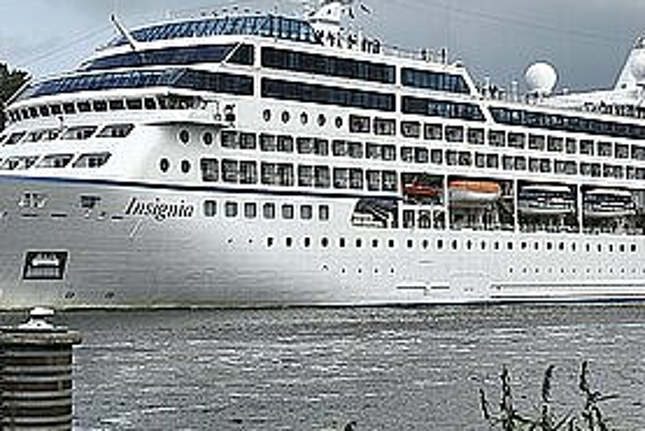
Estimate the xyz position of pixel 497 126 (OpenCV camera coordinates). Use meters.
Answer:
(7.93, -4.03, 69.99)

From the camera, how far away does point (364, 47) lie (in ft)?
216

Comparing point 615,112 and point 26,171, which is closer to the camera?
point 26,171

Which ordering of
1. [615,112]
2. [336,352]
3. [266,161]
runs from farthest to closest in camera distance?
[615,112], [266,161], [336,352]

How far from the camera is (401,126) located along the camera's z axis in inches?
2554

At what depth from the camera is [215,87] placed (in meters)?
57.2

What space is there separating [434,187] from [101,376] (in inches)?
1490

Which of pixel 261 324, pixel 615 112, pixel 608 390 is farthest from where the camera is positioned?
pixel 615 112

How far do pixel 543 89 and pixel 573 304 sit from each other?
1371cm

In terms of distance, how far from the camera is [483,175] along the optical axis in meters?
68.4

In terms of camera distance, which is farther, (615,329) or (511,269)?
(511,269)

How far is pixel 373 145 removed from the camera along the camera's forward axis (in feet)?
207

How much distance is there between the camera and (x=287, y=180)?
58.0 m

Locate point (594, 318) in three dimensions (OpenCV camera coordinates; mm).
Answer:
(10022, 3782, 56782)

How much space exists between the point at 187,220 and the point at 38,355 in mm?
36302

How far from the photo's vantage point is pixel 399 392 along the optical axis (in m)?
26.1

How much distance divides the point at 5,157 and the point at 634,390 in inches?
1383

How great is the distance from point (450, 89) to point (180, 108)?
673 inches

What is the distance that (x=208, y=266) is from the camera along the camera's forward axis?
5362 centimetres

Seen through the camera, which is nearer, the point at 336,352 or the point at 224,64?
the point at 336,352

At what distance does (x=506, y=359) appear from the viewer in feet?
111

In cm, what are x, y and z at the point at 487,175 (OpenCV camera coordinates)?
(738, -177, 6874)

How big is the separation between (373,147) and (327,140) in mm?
2731
